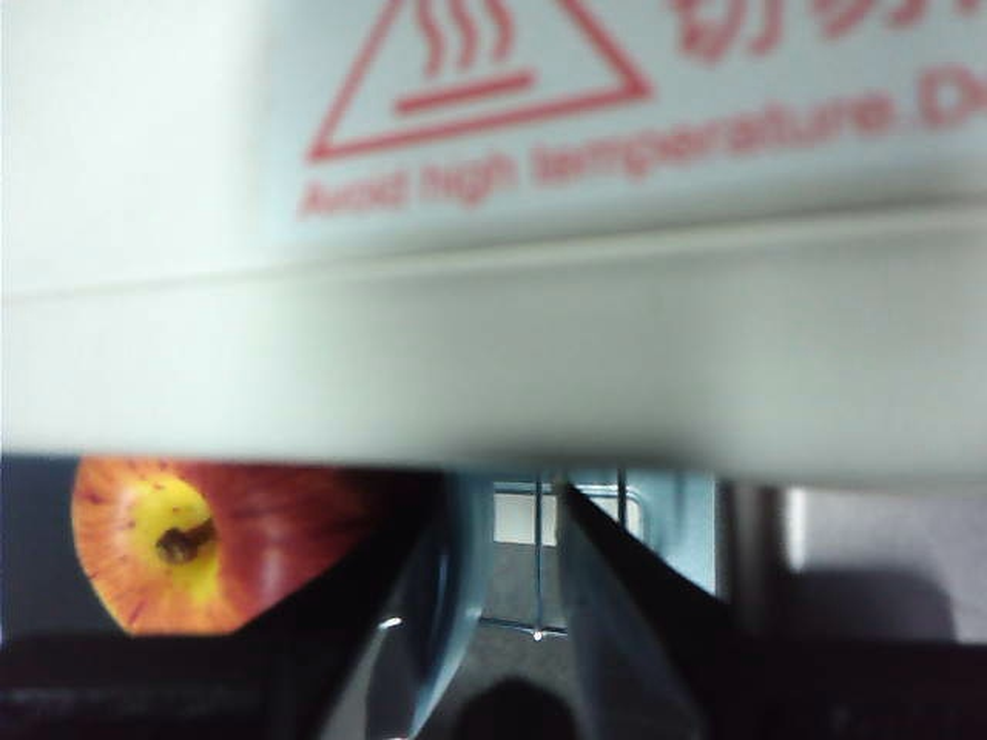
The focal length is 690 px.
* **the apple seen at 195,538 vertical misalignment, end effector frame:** Down by 3mm.
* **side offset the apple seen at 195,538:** Left by 57mm.
